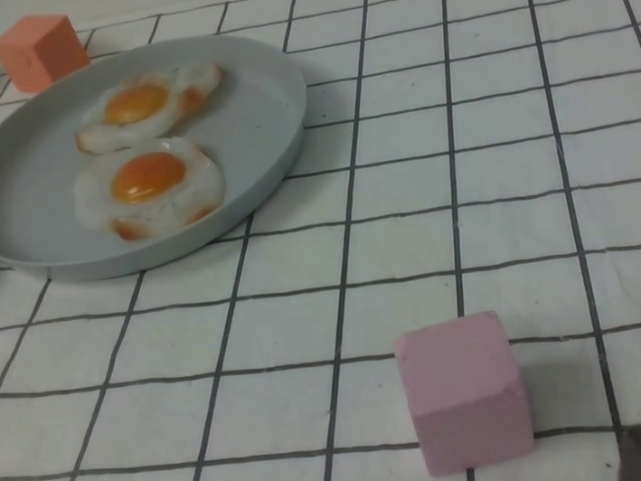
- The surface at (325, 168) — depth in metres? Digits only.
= 0.401
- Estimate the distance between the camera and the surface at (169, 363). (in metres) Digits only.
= 0.332
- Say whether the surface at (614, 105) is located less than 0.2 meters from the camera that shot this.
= nope
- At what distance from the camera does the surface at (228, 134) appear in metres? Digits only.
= 0.441
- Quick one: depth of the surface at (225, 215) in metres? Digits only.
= 0.369
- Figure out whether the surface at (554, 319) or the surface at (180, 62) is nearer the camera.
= surface at (554, 319)
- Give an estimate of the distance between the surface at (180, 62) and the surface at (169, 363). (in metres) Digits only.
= 0.225
